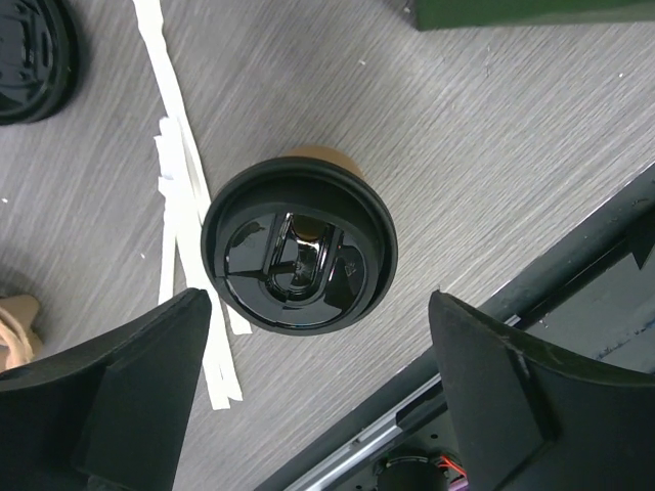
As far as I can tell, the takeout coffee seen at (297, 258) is seven inches from the camera.
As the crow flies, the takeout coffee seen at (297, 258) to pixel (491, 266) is seven inches.
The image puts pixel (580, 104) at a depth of nine inches.
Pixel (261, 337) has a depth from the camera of thirteen inches.
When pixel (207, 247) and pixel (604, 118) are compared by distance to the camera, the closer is pixel (207, 247).
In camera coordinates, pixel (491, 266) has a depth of eleven inches.
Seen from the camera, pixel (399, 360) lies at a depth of thirteen inches.
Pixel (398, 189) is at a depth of ten inches.
